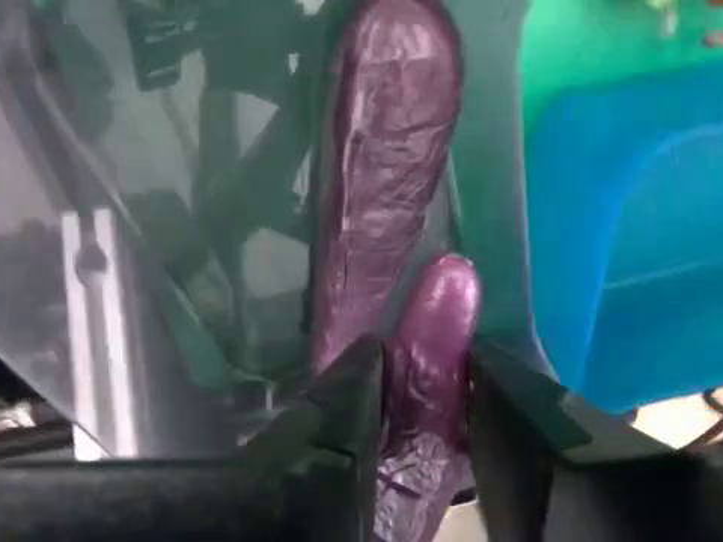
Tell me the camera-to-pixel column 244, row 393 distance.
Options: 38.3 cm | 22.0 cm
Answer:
22.0 cm
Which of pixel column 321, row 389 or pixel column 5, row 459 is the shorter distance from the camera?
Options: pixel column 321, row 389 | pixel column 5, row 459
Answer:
pixel column 321, row 389
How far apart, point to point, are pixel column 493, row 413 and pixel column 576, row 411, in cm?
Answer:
1.4 cm.
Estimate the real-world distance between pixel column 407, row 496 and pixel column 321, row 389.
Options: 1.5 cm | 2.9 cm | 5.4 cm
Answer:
2.9 cm
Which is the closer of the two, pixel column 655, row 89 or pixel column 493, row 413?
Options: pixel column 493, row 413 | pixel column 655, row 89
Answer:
pixel column 493, row 413
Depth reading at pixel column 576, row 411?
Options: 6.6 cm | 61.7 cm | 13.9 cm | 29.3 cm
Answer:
6.6 cm
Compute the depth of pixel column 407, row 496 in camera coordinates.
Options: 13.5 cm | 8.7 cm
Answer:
8.7 cm
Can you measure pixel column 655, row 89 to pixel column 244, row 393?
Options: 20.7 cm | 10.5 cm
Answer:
20.7 cm
